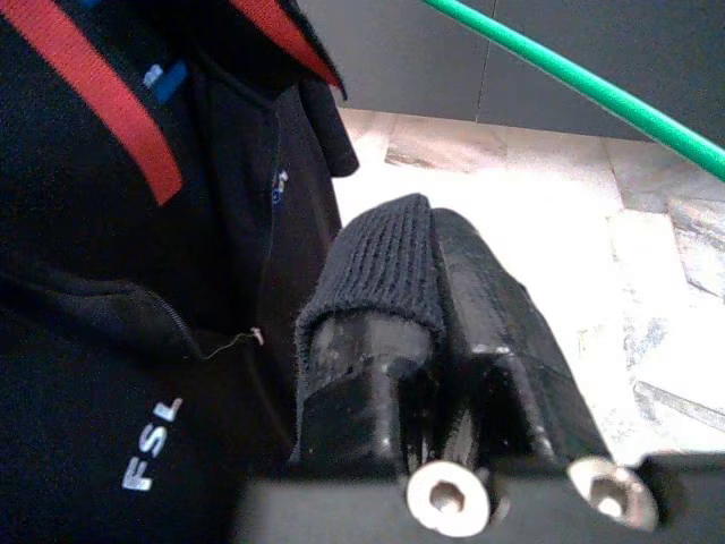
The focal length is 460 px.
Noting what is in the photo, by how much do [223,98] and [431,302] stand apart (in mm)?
159

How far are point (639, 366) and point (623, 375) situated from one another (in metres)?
0.037

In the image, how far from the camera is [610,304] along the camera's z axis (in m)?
0.912

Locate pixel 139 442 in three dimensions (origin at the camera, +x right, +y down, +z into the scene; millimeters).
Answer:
(-84, 68, 175)

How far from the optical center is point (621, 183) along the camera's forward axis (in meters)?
1.110

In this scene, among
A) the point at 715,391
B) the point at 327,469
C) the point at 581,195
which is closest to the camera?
the point at 327,469

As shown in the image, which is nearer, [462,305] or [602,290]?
[462,305]

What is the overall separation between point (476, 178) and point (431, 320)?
116.3 centimetres

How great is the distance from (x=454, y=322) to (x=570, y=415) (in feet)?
0.079

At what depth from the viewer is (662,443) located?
2.449 feet

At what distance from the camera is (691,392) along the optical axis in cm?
79.4

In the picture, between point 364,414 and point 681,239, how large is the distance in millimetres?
1164

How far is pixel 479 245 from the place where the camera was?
0.253ft

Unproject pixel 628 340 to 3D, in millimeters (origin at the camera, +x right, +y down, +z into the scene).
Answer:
(507, 143, 862)

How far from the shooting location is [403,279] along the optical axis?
65 mm

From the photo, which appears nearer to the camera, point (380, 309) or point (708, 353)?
point (380, 309)

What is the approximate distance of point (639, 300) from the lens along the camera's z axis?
91.2 centimetres

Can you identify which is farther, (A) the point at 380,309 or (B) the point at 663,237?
(B) the point at 663,237

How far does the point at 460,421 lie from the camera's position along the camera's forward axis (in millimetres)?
67

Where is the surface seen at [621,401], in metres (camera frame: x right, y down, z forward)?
(0.455, 0.238, 0.794)

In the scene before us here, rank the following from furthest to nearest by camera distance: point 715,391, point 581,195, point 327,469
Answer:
point 581,195 > point 715,391 > point 327,469

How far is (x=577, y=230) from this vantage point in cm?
103.3

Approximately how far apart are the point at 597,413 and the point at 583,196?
534mm
